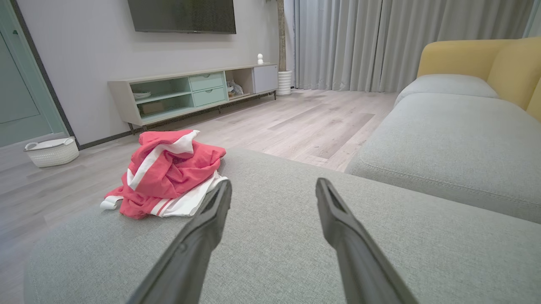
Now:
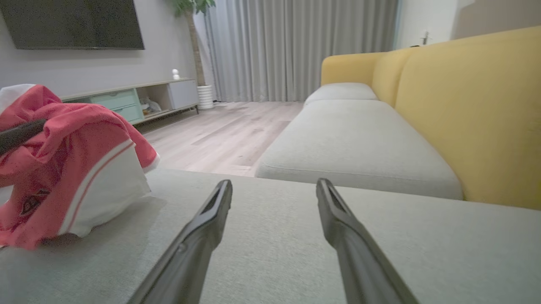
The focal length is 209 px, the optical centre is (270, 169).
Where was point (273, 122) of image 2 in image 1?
[354, 114]
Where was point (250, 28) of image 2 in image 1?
[341, 9]
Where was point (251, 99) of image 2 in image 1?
[330, 87]
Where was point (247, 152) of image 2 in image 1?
[324, 143]
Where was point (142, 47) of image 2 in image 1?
[234, 31]
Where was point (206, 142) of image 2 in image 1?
[283, 128]
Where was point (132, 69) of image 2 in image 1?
[223, 52]
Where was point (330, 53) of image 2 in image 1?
[434, 38]
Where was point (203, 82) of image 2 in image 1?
[284, 68]
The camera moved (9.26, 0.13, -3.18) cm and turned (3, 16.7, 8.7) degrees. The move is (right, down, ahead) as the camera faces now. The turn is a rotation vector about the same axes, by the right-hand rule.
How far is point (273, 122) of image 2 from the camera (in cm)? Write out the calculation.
Same point in image 1: (354, 114)
Lens distortion: small
With the camera's turn undone = (354, 114) rotated by (-3, -16.7, -8.7) degrees = (281, 122)
Shift in x = 281 - 273 = 8 px, too small to triangulate
Depth by eye ≈ 239.9 cm
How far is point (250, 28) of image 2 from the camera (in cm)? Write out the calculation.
Same point in image 1: (341, 9)
Lens distortion: small
With the camera's turn undone = (341, 9) rotated by (-3, -16.7, -8.7) degrees = (254, 27)
Shift in x = 254 - 250 = 4 px, too small to triangulate
Depth by eye ≈ 338.1 cm
